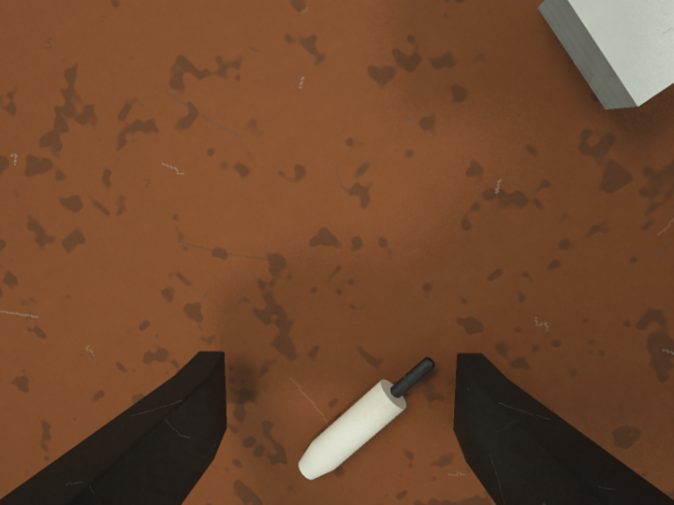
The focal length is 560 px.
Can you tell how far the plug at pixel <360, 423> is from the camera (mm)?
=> 148 mm
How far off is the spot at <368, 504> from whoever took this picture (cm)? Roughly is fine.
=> 16 cm
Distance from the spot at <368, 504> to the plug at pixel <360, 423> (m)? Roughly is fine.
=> 0.03 m
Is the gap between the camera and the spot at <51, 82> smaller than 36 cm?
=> yes
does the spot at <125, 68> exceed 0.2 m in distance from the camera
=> no
